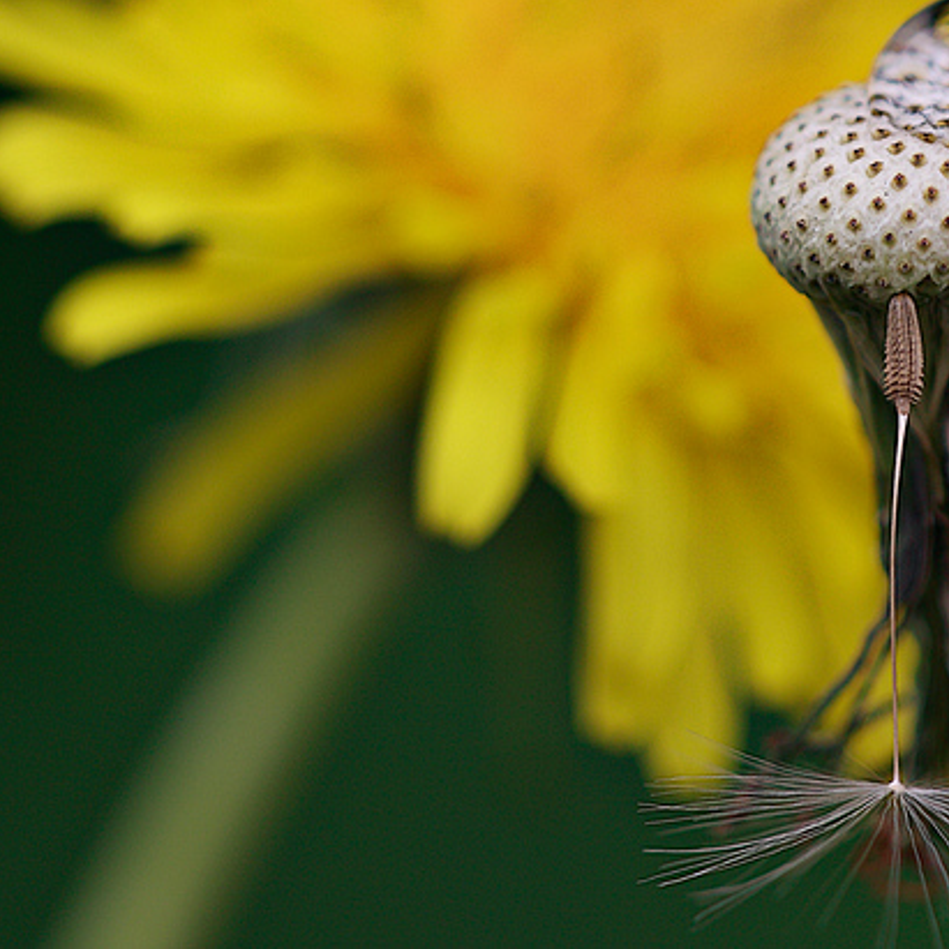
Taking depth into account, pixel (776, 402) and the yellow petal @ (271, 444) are 1.5 centimetres apart.
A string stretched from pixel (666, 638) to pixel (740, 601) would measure 0.3 centimetres.
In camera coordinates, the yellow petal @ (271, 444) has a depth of 7.3 centimetres.
